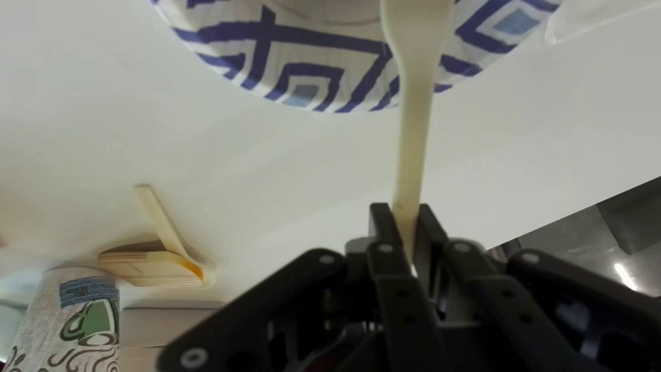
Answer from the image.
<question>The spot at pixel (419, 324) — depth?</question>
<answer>0.086 meters</answer>
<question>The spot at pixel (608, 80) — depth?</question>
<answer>0.239 meters</answer>
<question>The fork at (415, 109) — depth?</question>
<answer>0.143 meters</answer>
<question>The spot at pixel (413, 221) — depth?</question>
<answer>0.157 meters</answer>
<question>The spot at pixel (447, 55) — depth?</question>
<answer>0.165 meters</answer>
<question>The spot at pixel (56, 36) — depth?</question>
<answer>0.167 meters</answer>
